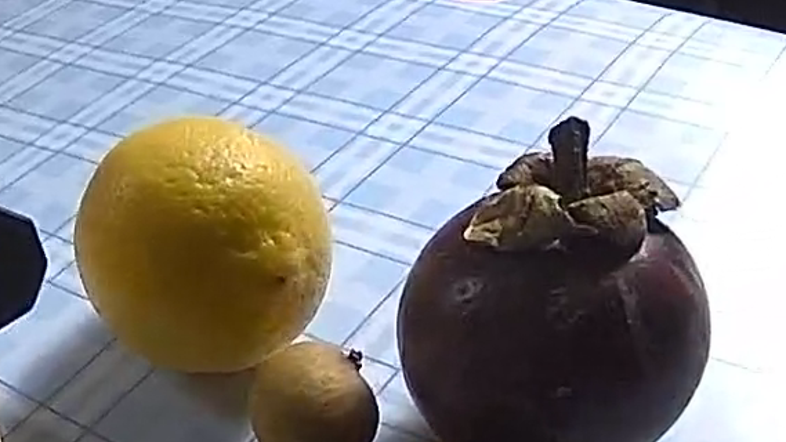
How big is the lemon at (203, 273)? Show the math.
Actual span ~ 5.3 cm
Opposite edges: (203, 118), (203, 370)
Span in pixels = 370 - 118 = 252 px
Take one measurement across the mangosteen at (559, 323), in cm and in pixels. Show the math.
Actual span ~ 5.6 cm
Opposite edges: (436, 432), (668, 228)
Span in pixels = sqrt((668 - 436)**2 + (432 - 228)**2) = 309 px
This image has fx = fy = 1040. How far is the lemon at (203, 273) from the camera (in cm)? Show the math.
Distance from the camera = focal length * actual span / span in pixels = 1040 * 5.3 / 252 = 21.9 cm
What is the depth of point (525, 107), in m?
0.325
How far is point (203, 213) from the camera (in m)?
0.201
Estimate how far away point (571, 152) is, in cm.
18.4
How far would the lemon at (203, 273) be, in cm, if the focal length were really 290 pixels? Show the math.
Distance from the camera = focal length * actual span / span in pixels = 290 * 5.3 / 252 = 6.1 cm
